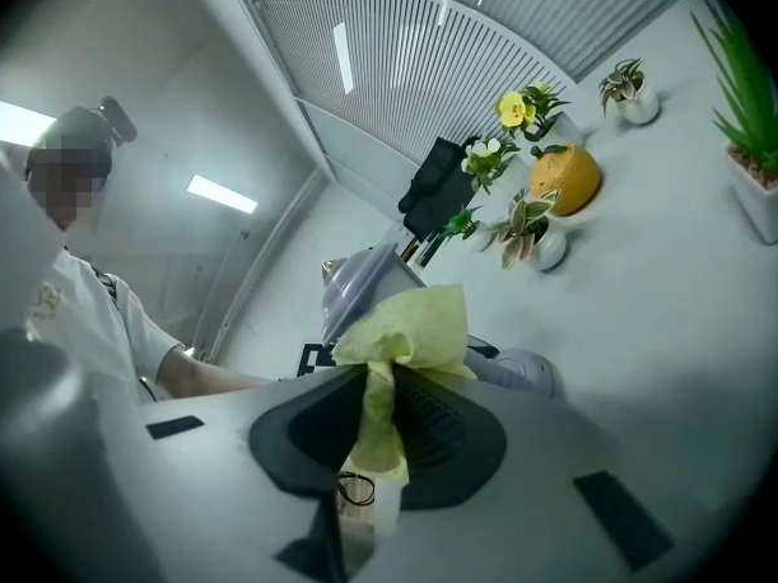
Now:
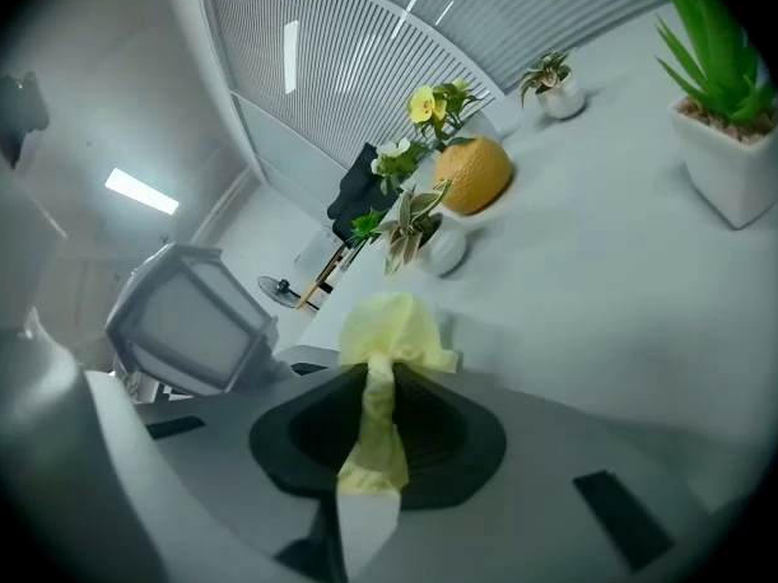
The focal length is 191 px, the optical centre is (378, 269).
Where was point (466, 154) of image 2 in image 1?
[563, 163]
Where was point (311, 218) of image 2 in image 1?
[381, 213]
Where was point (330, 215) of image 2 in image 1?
[401, 209]
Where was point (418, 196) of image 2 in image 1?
[530, 203]
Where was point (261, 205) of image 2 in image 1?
[332, 202]
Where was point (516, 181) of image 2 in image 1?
[604, 186]
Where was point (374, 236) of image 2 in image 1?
[467, 232]
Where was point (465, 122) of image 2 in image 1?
[551, 124]
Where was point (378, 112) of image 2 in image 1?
[448, 106]
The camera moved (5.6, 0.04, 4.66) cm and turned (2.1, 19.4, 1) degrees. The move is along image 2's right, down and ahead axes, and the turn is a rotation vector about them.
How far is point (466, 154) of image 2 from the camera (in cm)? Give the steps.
In image 1: (563, 163)
Lens distortion: too large to triangulate
Estimated depth ≈ 17.2 cm
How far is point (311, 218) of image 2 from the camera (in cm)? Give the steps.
In image 1: (381, 213)
Lens distortion: small
Corrected for the turn = (381, 213) rotated by (-2.1, -19.4, -1) degrees = (313, 218)
Disparity in x = 313 - 311 = 2 px, too small to triangulate
Estimated depth ≈ 350.0 cm
